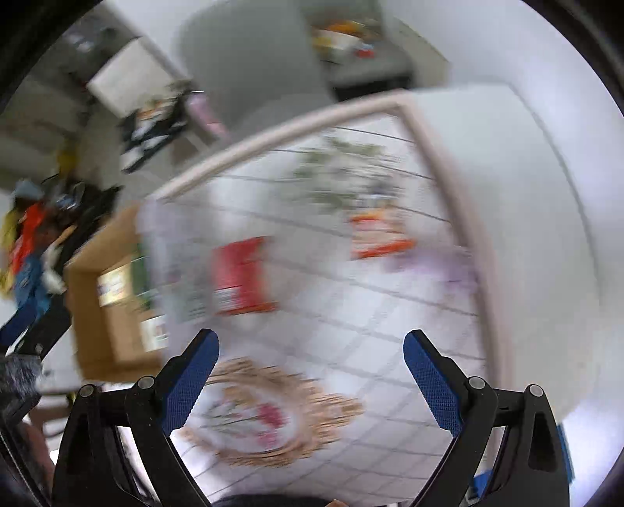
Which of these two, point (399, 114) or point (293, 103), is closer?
point (399, 114)

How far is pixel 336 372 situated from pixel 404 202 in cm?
25.5

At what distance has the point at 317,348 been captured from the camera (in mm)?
318

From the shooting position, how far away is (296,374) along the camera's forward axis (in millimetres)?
320

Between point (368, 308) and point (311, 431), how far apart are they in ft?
0.70

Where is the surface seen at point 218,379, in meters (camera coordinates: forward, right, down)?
(0.345, -0.150, 0.189)

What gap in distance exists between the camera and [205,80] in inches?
21.34

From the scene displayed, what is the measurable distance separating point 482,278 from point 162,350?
1.789ft

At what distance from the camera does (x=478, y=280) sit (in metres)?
0.28

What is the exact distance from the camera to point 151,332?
1.168 feet

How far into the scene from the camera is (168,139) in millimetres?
866

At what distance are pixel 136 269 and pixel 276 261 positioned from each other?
0.828 ft

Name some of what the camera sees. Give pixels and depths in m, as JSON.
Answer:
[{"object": "floral medallion", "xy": [269, 413], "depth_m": 0.322}, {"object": "orange snack bag", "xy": [378, 238], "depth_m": 0.280}, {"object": "patterned tablecloth", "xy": [351, 332], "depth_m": 0.311}]

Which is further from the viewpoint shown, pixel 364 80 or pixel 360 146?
pixel 364 80

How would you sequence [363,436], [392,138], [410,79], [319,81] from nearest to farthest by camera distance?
[363,436] → [392,138] → [319,81] → [410,79]

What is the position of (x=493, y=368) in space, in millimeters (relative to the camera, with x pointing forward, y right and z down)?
(257, 276, 156)

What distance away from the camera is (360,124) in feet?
1.11

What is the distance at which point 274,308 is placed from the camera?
0.33 m
